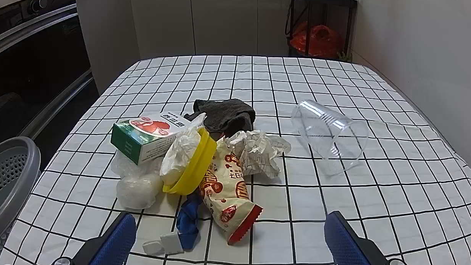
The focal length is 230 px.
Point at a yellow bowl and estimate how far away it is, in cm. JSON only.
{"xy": [194, 174], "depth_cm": 20.5}
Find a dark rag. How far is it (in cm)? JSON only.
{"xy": [228, 117], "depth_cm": 30.5}
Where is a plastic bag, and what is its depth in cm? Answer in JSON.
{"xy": [181, 151], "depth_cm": 20.9}
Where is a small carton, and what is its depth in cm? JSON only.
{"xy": [145, 137], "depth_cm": 23.2}
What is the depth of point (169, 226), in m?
0.223
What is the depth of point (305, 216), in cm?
22.4
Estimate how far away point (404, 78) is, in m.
0.509
